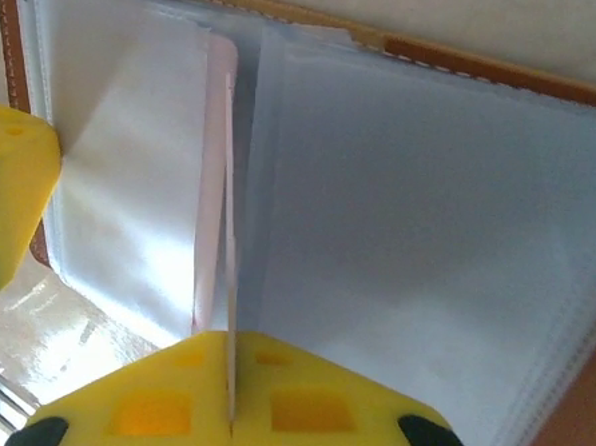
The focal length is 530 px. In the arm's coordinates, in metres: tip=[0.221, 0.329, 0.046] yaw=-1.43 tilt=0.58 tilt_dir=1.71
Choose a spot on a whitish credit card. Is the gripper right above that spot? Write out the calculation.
Whitish credit card: pixel (229, 175)
Where the gripper would land: (298, 276)
Offset right in the picture ≈ -0.016 m
Offset up in the picture ≈ 0.020 m
Picture right, in the arm's axes = (cos(yaw), sin(yaw)) = (cos(-1.43), sin(-1.43)) = (0.140, -0.990)
Picture up, in the arm's axes = (-sin(yaw), cos(yaw)) = (0.990, 0.140)
Move = offset right × picture right + offset up × picture up = -0.016 × (0.140, -0.990) + 0.020 × (0.990, 0.140) = (0.018, 0.019) m
Target = tip + move = (0.221, 0.329) + (0.018, 0.019) = (0.239, 0.348) m
Length of the move = √(0.018² + 0.019²) = 0.026 m
Lined up (within 0.02 m)? 0.026 ≥ 0.02, so no
